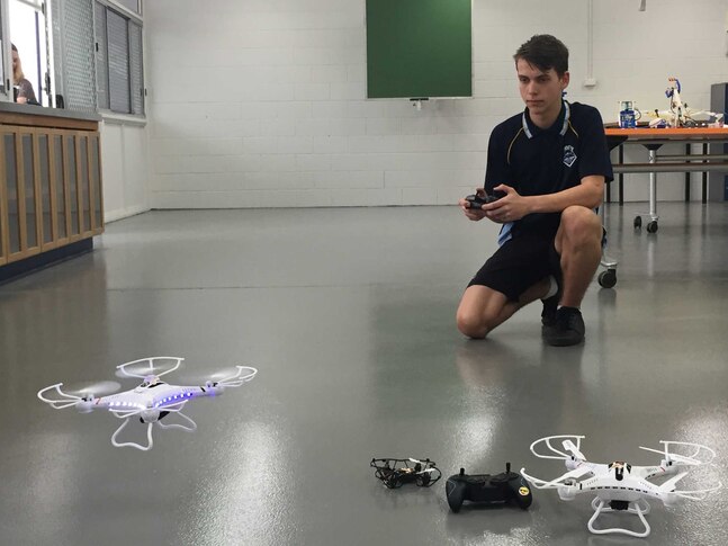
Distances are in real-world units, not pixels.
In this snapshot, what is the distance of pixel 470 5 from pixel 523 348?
25.4ft

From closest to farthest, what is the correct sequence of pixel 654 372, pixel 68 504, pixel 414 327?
1. pixel 68 504
2. pixel 654 372
3. pixel 414 327

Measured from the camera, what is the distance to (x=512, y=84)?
1051 centimetres

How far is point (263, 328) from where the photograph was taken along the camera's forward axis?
3.47 m

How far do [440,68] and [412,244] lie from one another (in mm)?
4382

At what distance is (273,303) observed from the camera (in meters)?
4.01

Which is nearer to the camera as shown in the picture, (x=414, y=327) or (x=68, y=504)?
(x=68, y=504)

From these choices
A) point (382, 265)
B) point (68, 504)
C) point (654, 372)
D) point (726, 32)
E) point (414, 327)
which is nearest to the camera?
point (68, 504)

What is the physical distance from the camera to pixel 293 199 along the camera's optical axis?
1083cm

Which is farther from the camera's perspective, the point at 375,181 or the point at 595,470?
the point at 375,181

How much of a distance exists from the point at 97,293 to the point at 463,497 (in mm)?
3105

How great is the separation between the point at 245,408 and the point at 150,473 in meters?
0.50

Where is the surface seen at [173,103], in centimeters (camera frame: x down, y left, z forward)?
(-193, 216, 1073)

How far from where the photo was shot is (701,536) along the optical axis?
1536mm

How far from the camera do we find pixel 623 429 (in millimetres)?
2128

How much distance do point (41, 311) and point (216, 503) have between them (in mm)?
2499

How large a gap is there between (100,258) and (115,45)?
433cm

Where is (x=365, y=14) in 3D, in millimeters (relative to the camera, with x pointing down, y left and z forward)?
(-2841, -13, 10360)

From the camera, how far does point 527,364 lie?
2820mm

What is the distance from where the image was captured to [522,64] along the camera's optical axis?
2.97 metres

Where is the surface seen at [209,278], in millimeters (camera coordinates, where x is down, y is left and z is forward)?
(29, 790, 4846)

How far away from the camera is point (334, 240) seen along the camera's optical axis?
6.74 metres

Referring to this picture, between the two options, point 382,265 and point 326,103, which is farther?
point 326,103
